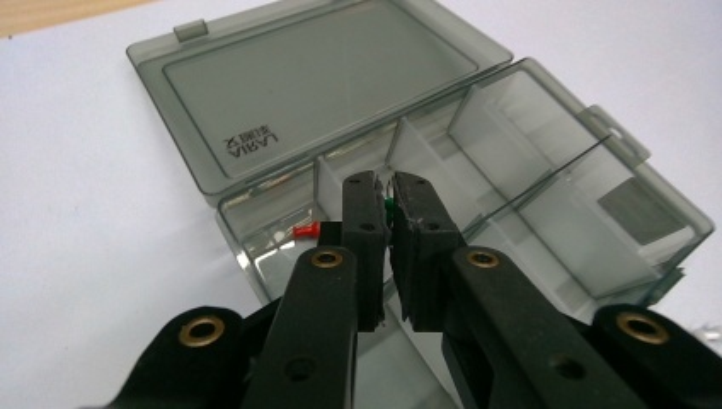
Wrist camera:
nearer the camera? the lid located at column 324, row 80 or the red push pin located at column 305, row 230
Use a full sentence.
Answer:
Of the lid located at column 324, row 80 and the red push pin located at column 305, row 230, the one in front from the camera's view is the red push pin.
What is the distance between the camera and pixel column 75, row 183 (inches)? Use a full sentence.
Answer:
The depth of pixel column 75, row 183 is 7.4 in.
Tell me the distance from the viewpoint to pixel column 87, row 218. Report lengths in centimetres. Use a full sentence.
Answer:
The camera is separated from pixel column 87, row 218 by 18.1 cm.
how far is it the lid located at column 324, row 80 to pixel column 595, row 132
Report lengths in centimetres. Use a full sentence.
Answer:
distance from the lid located at column 324, row 80 to pixel column 595, row 132 is roughly 16.0 cm
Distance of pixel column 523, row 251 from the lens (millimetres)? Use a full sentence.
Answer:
The distance from the camera to pixel column 523, row 251 is 202 mm.
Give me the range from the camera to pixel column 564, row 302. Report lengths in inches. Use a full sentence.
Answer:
Relative to the camera, pixel column 564, row 302 sits at a depth of 7.6 in.
